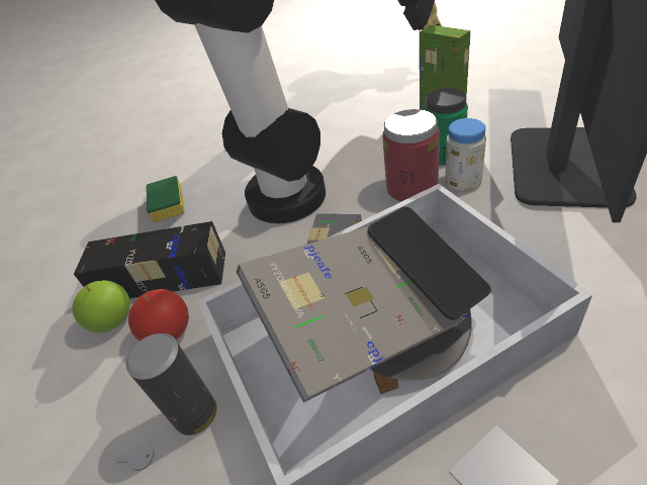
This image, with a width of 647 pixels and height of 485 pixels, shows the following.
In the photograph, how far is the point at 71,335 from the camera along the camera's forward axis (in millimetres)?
670

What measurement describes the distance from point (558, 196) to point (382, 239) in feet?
1.085

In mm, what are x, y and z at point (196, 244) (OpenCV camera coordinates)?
(-185, 2, 668)

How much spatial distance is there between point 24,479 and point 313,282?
401mm

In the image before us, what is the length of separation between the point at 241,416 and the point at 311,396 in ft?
0.441

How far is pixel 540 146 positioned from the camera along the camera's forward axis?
812mm

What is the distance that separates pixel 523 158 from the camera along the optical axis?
79.4 centimetres

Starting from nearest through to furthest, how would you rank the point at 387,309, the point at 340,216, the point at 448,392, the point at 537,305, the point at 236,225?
the point at 448,392, the point at 387,309, the point at 537,305, the point at 340,216, the point at 236,225

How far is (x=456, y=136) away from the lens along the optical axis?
0.703 metres

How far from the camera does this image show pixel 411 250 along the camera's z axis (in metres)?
0.566

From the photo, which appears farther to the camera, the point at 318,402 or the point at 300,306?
the point at 318,402

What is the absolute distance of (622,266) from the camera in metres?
0.609

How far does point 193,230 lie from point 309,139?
231 millimetres

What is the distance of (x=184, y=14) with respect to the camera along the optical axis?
1.859 feet

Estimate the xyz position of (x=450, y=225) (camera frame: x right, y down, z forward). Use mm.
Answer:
(189, -25, 680)

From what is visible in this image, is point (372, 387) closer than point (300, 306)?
No

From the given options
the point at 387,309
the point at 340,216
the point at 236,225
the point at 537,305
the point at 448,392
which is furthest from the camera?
the point at 236,225

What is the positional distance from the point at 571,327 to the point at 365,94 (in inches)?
29.08

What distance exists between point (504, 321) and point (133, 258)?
0.518 metres

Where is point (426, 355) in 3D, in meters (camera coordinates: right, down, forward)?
(0.122, 0.134, 0.544)

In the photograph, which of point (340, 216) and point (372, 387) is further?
point (340, 216)

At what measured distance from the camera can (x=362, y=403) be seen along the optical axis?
20.56 inches

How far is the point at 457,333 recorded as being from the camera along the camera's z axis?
561 millimetres
